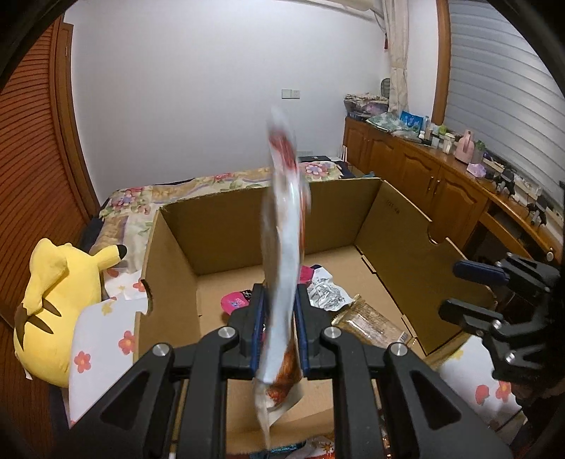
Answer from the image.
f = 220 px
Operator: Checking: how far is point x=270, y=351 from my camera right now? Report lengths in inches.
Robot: 3.2 inches
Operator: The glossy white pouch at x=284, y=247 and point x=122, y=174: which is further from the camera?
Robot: point x=122, y=174
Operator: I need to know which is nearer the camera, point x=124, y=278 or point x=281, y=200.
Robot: point x=281, y=200
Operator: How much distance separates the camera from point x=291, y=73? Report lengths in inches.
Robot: 57.7 inches
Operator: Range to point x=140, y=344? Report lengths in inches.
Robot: 4.2 inches
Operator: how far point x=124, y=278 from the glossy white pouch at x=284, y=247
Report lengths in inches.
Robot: 27.3 inches
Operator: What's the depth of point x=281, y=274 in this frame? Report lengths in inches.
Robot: 3.6 inches
